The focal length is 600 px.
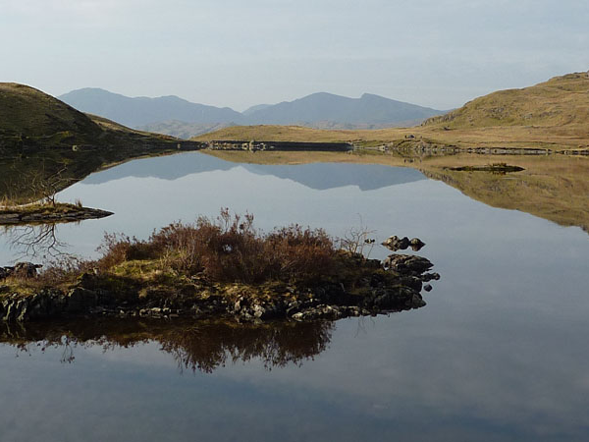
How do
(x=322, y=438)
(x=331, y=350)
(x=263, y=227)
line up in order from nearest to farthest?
1. (x=322, y=438)
2. (x=331, y=350)
3. (x=263, y=227)

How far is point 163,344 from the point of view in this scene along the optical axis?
1846cm

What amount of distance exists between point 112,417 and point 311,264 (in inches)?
467

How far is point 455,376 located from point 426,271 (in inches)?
497

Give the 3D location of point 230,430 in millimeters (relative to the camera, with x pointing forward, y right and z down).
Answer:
(13087, -1405, 4572)

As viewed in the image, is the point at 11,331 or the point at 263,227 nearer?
the point at 11,331

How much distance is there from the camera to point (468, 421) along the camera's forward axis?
13953 mm

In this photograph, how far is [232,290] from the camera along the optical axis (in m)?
22.4

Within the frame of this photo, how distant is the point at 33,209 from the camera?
42597 mm

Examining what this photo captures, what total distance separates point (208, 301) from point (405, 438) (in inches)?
420

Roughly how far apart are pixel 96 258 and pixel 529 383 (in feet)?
64.2

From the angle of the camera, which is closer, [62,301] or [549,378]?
[549,378]

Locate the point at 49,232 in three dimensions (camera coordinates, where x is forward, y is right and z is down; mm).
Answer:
(36244, -15008, 696)

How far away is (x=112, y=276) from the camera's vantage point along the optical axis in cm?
2295

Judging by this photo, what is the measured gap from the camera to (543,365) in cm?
1764

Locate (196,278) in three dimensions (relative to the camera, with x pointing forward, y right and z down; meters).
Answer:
(23.09, -3.77, 2.22)

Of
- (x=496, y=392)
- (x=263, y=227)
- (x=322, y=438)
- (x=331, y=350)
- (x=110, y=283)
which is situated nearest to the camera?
(x=322, y=438)

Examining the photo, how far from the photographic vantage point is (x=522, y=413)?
47.7 ft

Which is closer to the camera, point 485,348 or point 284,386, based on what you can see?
point 284,386

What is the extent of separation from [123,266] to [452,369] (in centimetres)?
1341

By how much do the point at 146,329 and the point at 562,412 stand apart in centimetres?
1243

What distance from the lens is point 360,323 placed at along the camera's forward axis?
21295 mm

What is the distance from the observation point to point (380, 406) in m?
14.6
